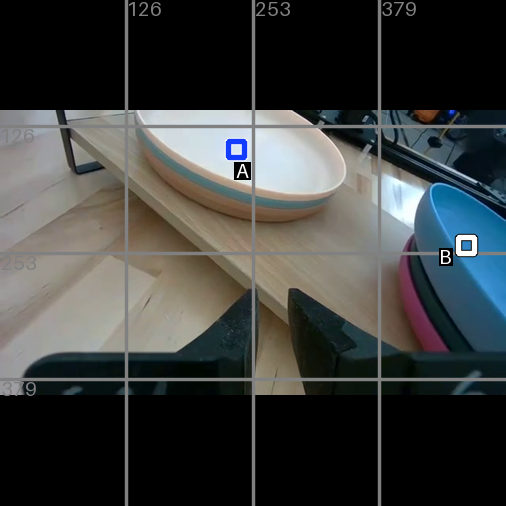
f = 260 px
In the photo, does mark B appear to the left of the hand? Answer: No
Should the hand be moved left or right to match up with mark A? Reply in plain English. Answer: My answer: left.
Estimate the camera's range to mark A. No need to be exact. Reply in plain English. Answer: Depth: 9 in.
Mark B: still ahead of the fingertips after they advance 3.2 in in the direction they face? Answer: Yes
